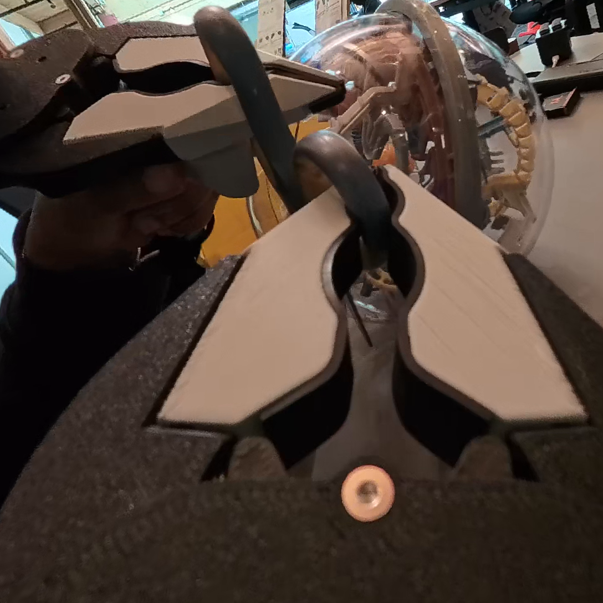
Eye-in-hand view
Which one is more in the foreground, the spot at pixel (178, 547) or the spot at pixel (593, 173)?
The spot at pixel (178, 547) is closest.
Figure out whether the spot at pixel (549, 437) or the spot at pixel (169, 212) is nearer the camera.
The spot at pixel (549, 437) is closest.
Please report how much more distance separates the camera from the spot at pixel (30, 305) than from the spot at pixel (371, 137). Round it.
The spot at pixel (30, 305) is 14 cm farther back.
